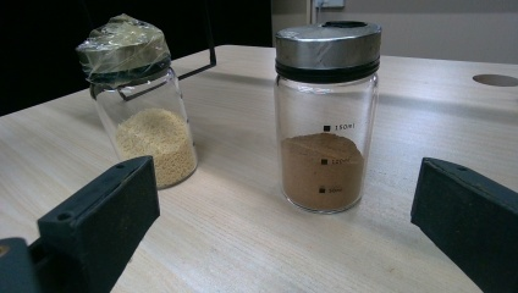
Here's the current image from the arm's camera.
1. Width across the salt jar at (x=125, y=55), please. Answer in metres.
approx. 0.06 metres
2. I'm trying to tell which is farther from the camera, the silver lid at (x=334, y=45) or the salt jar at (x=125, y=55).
the salt jar
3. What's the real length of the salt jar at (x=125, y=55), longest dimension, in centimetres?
approx. 12 centimetres
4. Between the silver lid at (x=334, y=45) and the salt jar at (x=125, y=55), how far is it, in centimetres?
approx. 12 centimetres
